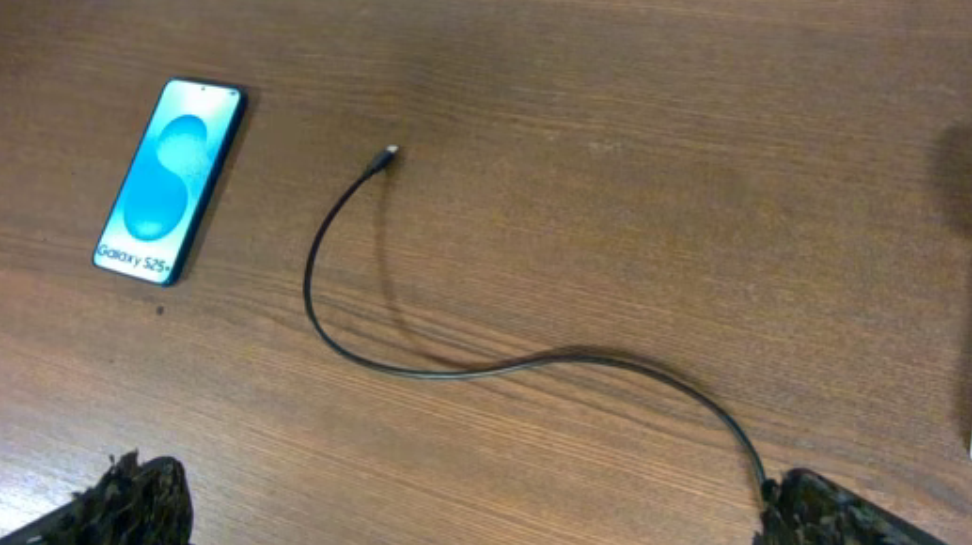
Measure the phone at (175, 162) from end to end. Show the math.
Actual size ≈ 15.7 cm
Opposite edges: (131, 276), (207, 83)
Size in the image = √((207 - 131)² + (276 - 83)²) = 207 px
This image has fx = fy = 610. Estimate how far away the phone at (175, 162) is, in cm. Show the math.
Depth = focal length · actual size / size in the image = 610 · 15.7 / 207 = 46.3 cm
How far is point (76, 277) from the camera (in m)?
0.459
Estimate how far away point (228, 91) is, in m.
0.465
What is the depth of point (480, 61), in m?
0.438
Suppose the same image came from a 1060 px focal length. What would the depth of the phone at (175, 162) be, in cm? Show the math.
Depth = focal length · actual size / size in the image = 1060 · 15.7 / 207 = 80.4 cm
